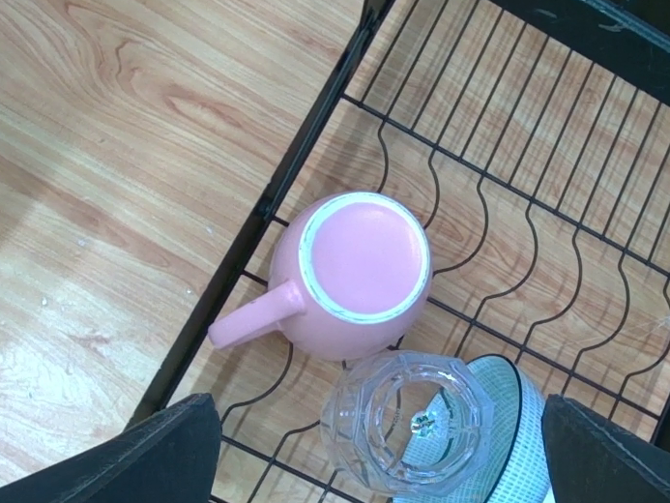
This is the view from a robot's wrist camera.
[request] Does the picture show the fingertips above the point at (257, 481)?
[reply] Yes.
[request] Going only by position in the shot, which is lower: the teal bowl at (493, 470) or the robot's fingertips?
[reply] In the shot, the teal bowl at (493, 470) appears lower than the robot's fingertips.
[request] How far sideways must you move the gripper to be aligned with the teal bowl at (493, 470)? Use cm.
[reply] Should be 5.1 centimeters right.
